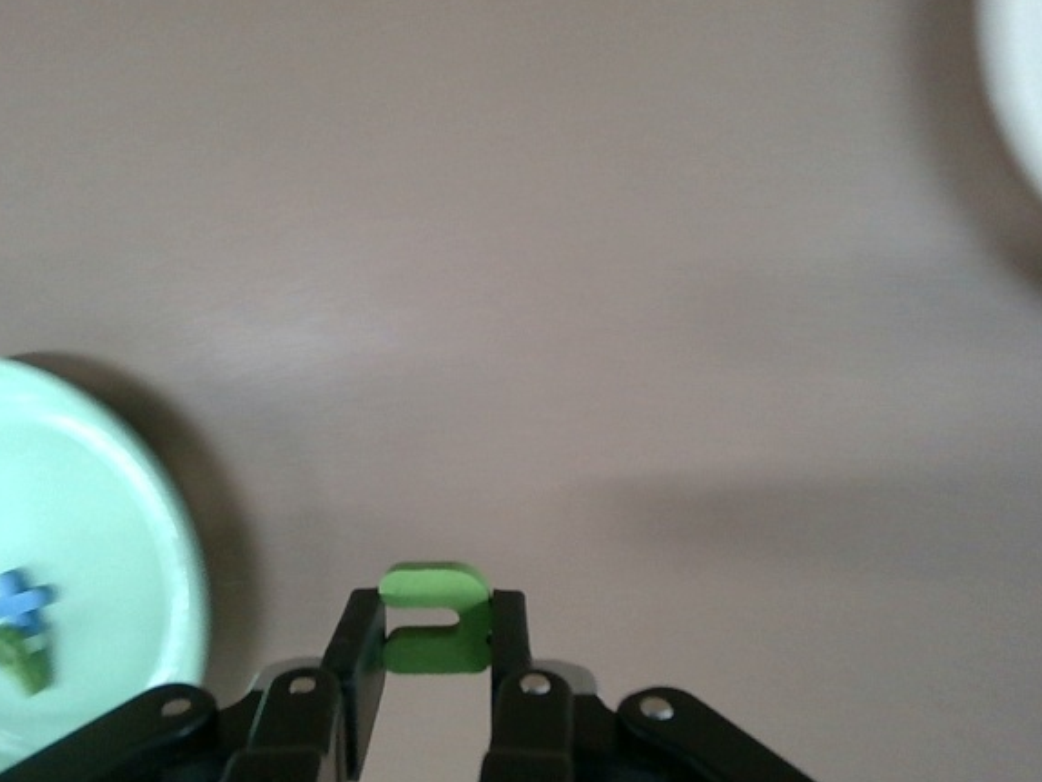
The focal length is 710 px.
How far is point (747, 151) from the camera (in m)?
0.233
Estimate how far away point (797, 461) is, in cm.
23.9
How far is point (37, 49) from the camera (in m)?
0.286
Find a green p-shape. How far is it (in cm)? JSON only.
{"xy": [456, 586], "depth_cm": 15.8}
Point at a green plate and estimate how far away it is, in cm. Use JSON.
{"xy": [20, 472], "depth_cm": 30.3}
